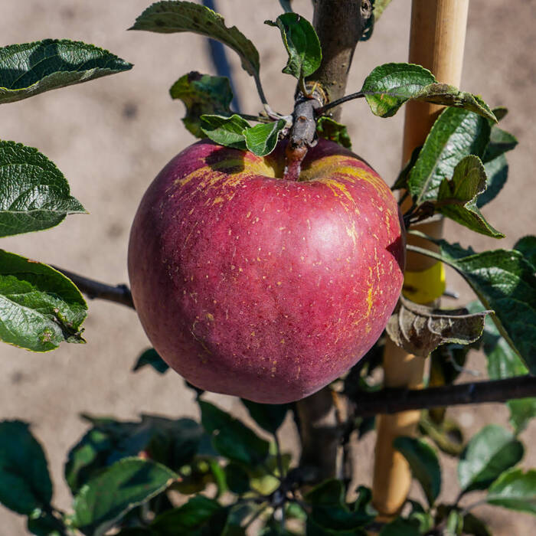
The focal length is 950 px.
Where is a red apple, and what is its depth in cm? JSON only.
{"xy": [264, 268], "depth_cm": 27.1}
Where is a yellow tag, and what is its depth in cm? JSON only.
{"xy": [424, 284], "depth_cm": 35.2}
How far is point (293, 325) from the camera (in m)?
0.28
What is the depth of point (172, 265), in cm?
27.9
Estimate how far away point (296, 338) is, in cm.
27.9
